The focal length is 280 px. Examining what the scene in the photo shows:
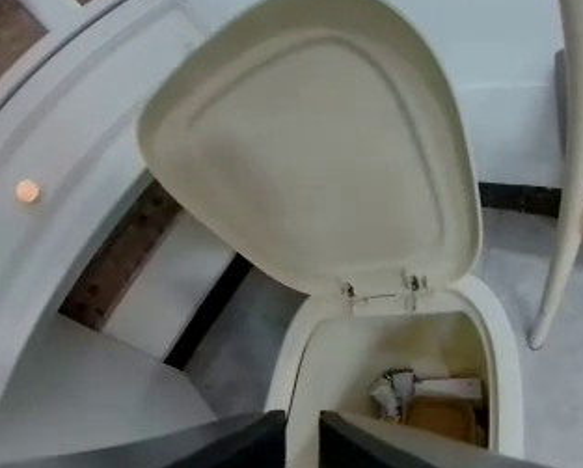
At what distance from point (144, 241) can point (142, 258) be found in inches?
2.20

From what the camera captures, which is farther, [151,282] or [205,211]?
[151,282]

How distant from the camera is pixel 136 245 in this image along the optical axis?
85.6 cm

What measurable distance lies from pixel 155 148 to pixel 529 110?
649mm

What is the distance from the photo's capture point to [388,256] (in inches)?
8.93

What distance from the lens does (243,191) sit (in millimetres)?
196

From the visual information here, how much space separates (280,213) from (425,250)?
117 millimetres

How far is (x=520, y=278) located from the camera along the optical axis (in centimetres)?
52.4

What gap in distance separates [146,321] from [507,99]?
1165mm

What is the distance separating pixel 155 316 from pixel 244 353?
34.0 cm

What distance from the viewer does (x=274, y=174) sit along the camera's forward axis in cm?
18.0

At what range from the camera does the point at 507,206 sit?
2.090 feet

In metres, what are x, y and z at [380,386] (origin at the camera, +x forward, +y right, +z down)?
(0.432, 0.157, 0.265)

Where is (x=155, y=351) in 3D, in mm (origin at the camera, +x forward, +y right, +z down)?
(889, -488, 406)

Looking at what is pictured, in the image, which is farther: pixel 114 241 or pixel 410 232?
pixel 114 241

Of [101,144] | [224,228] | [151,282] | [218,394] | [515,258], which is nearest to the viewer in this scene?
[224,228]

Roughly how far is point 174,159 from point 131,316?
87.0cm

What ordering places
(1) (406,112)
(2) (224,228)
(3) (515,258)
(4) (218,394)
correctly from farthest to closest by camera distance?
(4) (218,394)
(3) (515,258)
(2) (224,228)
(1) (406,112)

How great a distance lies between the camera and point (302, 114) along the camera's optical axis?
0.471 ft

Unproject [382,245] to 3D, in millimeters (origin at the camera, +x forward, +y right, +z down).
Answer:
(218, 73, 8)

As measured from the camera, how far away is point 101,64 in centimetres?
23.2

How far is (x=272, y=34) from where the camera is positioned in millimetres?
104

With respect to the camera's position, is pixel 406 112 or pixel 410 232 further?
pixel 410 232
